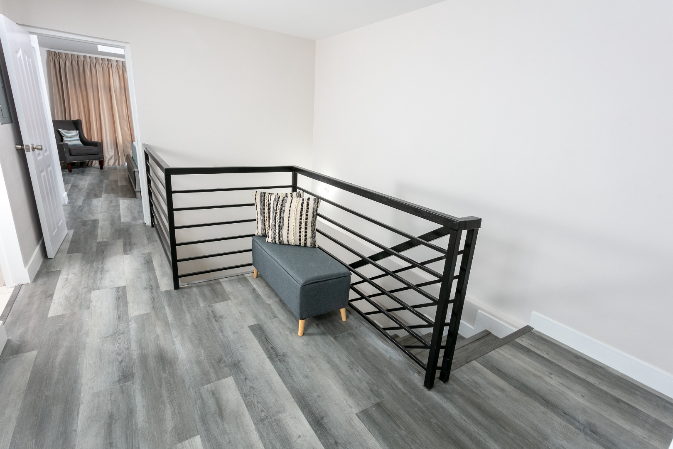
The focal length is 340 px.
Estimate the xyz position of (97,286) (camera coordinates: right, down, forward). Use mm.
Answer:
(-1717, 443, 2430)

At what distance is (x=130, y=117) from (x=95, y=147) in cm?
133

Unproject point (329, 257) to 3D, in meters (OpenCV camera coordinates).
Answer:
(-0.05, 0.22, 2.24)

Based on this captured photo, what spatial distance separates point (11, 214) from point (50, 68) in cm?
652

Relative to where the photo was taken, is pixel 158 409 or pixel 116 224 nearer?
pixel 158 409

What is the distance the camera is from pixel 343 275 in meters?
2.05

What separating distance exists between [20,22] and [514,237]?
441 centimetres

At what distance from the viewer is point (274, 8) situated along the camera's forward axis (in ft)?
10.5

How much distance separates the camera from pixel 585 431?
4.92 feet

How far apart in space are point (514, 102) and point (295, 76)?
2.92 m

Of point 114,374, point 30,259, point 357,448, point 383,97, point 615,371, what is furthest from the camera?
point 383,97

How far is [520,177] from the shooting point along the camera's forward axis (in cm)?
234

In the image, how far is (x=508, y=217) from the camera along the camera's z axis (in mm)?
2430

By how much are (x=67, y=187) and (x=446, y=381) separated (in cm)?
618

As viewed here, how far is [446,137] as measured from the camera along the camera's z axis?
2854 mm

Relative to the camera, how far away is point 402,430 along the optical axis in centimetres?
145

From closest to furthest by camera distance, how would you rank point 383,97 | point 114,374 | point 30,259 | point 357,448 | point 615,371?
point 357,448
point 114,374
point 615,371
point 30,259
point 383,97

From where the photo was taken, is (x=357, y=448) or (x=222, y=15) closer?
(x=357, y=448)

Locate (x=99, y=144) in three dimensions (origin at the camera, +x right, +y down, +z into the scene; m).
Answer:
(-4.81, -1.62, 6.87)

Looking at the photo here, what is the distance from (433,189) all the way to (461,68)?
3.26 ft

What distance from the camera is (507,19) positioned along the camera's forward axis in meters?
2.32

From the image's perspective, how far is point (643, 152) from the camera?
1783 mm

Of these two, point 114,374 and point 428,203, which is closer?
point 114,374
